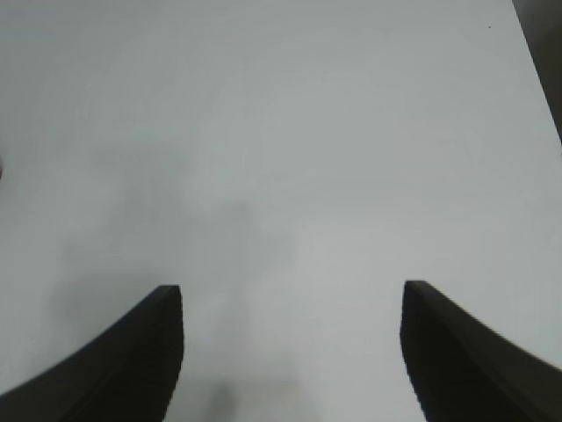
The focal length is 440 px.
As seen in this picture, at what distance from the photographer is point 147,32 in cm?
47.8

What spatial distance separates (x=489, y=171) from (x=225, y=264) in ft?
0.802

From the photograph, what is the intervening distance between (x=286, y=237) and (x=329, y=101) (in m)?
0.152

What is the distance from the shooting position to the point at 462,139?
0.405m

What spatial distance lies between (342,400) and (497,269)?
6.26 inches

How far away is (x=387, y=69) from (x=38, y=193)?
1.141ft

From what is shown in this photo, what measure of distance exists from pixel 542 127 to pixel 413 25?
176 mm

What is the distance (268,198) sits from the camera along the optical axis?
1.227ft

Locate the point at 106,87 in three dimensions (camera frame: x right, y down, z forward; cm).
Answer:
(-17.3, -10.7, 43.8)

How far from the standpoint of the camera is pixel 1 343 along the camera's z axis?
31.1cm

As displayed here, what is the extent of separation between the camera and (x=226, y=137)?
1.333 ft

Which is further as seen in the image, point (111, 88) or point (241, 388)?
point (111, 88)

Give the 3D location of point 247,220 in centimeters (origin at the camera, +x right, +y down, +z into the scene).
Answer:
(-2.8, 2.0, 36.3)

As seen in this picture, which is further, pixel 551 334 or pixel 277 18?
pixel 277 18

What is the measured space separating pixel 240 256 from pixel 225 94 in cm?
17.2

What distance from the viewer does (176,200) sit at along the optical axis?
373mm

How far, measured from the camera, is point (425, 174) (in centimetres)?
39.0

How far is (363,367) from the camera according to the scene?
30.8 cm

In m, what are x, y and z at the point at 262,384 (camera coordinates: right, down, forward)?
(-0.013, 0.128, 0.300)

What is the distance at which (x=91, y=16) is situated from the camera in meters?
0.490
